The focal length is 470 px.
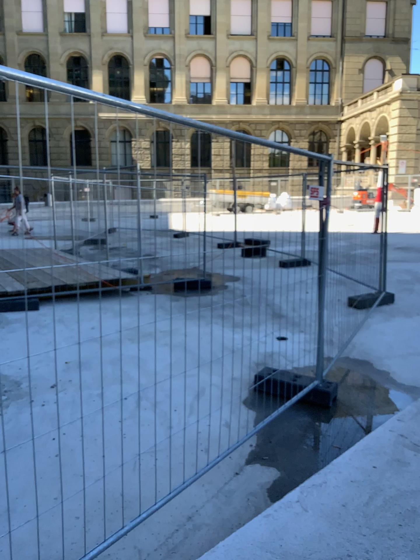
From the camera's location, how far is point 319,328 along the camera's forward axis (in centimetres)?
363

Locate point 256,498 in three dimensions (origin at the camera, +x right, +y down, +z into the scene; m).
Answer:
(0.25, 1.24, 2.65)

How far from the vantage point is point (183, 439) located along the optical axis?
3.26m

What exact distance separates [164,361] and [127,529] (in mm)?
2488

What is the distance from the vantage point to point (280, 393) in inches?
155

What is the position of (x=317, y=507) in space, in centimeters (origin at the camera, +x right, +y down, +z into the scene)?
(52, 112, 231)

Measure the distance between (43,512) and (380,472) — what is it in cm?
185

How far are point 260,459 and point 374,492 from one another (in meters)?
0.80

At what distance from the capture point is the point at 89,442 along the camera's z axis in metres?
3.21

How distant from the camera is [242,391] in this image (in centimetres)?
405

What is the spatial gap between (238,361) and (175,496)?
228 centimetres

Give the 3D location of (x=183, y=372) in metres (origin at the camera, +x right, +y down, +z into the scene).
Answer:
(-0.26, 0.89, 4.50)

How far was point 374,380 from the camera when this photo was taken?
4289 millimetres

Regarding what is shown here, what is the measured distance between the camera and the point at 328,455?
10.2ft

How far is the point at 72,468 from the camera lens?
290cm

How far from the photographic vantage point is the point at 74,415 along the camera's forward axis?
11.9 ft
